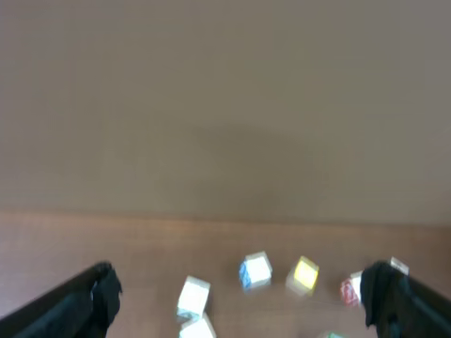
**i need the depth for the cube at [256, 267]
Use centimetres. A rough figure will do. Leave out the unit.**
40

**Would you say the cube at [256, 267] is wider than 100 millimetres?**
No

